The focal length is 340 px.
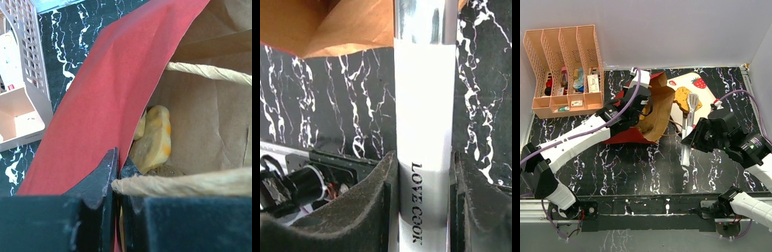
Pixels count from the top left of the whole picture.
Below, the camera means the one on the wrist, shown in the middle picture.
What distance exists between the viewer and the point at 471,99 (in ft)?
1.24

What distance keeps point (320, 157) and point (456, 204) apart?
0.55m

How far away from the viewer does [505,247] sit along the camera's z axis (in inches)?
1.61

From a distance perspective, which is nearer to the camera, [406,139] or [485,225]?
[485,225]

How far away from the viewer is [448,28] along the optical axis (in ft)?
0.33

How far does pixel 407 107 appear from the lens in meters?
0.11

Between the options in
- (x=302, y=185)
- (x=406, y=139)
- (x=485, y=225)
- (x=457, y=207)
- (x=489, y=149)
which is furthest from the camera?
(x=302, y=185)

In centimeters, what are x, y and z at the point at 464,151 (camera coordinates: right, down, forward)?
(9.6, 3.1, 40.2)

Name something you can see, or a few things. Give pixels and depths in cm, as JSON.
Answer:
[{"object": "white handle", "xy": [424, 123], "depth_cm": 11.1}]

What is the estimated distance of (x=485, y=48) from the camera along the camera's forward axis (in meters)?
0.35

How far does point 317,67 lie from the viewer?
0.56m

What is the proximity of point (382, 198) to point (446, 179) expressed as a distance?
3.1 cm

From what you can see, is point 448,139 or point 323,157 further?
point 323,157

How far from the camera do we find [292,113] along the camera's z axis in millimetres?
651

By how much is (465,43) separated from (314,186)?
0.37m

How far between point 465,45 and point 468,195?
302 millimetres

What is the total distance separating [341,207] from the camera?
8.8cm

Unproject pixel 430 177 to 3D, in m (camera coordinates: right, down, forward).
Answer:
(0.016, 0.018, 0.117)
